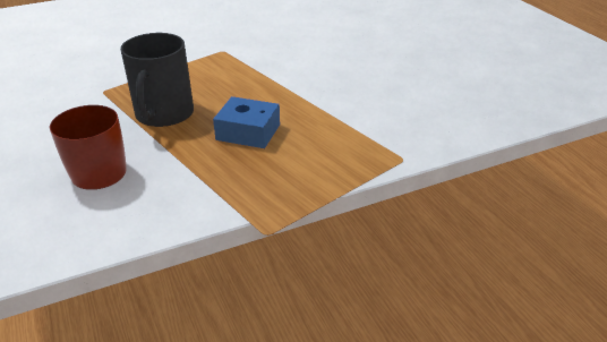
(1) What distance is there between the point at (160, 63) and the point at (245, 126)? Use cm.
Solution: 14
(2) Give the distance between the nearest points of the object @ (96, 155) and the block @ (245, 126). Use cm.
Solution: 12
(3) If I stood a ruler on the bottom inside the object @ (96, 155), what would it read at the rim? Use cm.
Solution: 7
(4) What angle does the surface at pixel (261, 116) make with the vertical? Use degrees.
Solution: 89
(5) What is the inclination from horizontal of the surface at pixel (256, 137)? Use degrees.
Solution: 90
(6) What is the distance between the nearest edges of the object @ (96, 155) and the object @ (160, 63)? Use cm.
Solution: 5
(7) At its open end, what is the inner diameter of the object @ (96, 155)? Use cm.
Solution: 8
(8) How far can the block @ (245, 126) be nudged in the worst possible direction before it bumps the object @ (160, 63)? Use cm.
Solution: 6
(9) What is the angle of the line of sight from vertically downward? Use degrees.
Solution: 53
